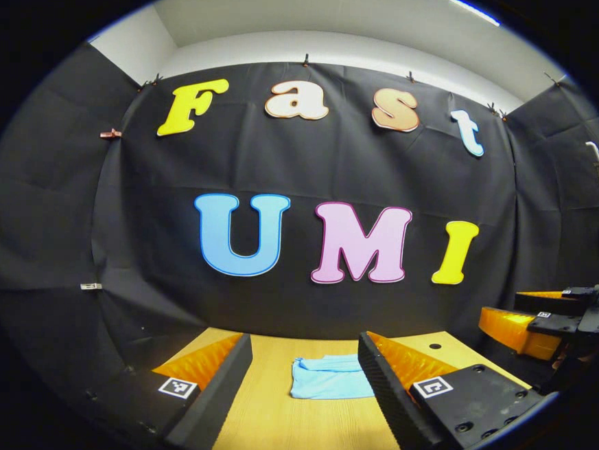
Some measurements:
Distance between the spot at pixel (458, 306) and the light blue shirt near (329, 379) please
689 mm
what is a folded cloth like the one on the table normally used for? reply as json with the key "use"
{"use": "wiping or drying things, or wearing if it's a piece of clothing"}
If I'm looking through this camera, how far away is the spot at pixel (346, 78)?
728 mm
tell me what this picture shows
a fisheye view of a gripper's two jaws over a light wooden table with a folded blue cloth on it, in front of a black backdrop with colorful letters spelling "fast umi".
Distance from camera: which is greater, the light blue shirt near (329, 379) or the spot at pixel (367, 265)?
the spot at pixel (367, 265)
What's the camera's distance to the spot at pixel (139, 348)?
610 mm
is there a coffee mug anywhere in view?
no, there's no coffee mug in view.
